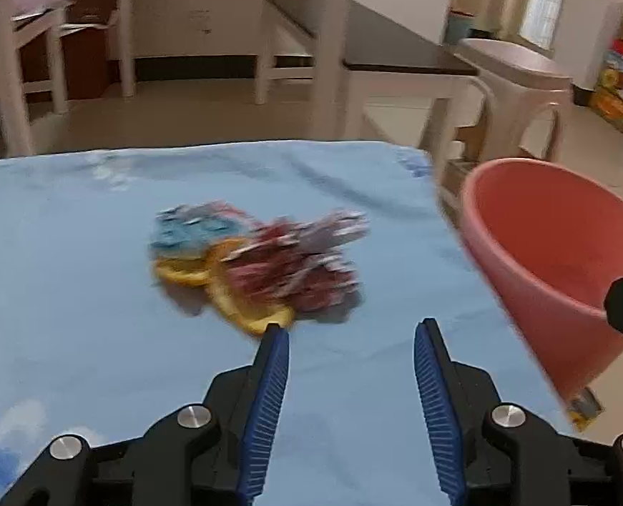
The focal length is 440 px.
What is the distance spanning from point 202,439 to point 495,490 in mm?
54

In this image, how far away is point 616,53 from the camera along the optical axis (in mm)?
1908

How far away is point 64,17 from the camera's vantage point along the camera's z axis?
136.5 centimetres

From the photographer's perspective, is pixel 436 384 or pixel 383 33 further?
pixel 383 33

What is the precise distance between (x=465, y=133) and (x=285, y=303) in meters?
1.205

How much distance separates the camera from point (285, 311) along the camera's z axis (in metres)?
0.274

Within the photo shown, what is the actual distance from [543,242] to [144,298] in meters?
0.408

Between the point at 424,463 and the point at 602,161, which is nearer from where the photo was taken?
the point at 424,463

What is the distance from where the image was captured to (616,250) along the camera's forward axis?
0.387 metres

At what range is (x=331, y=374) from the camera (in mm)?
253

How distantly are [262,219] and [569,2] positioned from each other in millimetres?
2766

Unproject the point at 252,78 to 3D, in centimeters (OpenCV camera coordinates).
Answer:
(-27.4, -76.8, 183.4)

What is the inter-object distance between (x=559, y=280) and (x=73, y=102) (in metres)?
1.822

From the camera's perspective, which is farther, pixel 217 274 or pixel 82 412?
pixel 217 274

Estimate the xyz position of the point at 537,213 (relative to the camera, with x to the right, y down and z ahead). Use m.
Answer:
(0.242, -0.040, 0.428)

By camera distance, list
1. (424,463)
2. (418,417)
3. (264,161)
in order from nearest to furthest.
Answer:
(424,463)
(418,417)
(264,161)

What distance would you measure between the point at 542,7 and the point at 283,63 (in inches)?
84.60

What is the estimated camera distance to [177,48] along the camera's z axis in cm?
171.1

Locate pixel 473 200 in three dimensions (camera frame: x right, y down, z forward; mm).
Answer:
(141, -45, 363)

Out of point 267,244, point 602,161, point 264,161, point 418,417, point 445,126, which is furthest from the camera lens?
point 602,161

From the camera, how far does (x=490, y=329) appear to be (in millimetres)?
277

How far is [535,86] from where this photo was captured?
91.7cm

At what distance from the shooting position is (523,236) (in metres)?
0.444
